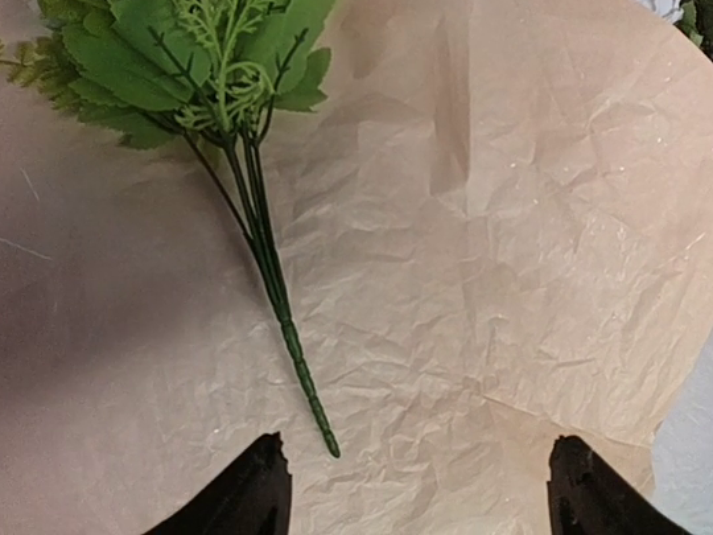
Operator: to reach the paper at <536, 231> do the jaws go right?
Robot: yep
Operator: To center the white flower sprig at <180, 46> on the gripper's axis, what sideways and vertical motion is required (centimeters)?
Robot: 9.4 centimeters left, then 9.2 centimeters up
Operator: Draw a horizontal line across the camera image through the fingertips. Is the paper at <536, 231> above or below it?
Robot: above
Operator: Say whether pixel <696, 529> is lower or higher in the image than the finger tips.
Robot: lower
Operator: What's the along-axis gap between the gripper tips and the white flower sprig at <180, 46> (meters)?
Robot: 0.099 meters
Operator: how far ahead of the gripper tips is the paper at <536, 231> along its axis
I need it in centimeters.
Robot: 17.8 centimeters
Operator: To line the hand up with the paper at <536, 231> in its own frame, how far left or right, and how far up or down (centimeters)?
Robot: 7.1 centimeters right, then 2.2 centimeters down
